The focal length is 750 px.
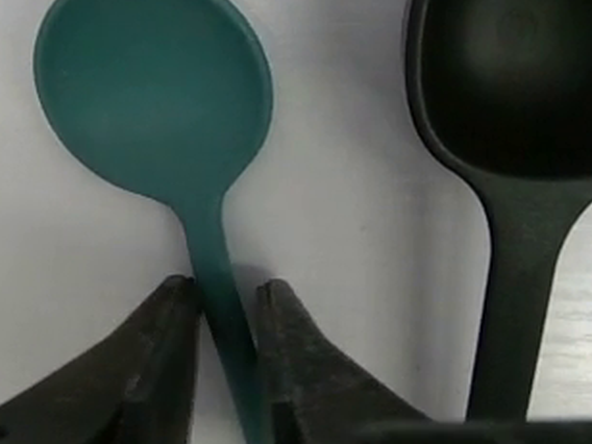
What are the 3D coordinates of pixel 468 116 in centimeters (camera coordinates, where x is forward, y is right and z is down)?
(12.2, 2.7, -1.7)

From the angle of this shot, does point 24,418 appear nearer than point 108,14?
Yes

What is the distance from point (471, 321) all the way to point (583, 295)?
0.022m

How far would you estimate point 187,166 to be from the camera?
0.138m

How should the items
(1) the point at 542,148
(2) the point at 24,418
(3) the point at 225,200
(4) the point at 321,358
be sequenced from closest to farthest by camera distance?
(2) the point at 24,418 → (4) the point at 321,358 → (1) the point at 542,148 → (3) the point at 225,200

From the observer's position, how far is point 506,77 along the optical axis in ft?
0.414

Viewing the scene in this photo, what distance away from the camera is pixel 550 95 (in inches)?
4.95

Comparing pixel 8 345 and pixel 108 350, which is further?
pixel 8 345

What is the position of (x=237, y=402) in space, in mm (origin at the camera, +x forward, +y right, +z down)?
(154, -12, 37)

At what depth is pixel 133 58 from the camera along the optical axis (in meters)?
0.131

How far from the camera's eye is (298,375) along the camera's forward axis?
9.3 cm

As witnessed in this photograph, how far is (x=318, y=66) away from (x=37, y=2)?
5.4 cm

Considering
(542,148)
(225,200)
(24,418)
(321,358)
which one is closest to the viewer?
(24,418)

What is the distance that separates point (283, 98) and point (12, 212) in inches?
2.30

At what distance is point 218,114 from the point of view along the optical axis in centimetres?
13.4

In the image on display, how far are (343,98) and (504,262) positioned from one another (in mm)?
42

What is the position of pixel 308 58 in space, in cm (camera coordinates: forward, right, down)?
(13.9, 0.2, -3.0)

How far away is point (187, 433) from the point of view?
5.74 inches

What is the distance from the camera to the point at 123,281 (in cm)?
15.0

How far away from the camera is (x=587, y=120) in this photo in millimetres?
123

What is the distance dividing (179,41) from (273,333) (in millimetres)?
55

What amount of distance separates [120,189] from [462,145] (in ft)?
0.217

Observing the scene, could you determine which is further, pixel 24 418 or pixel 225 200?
pixel 225 200
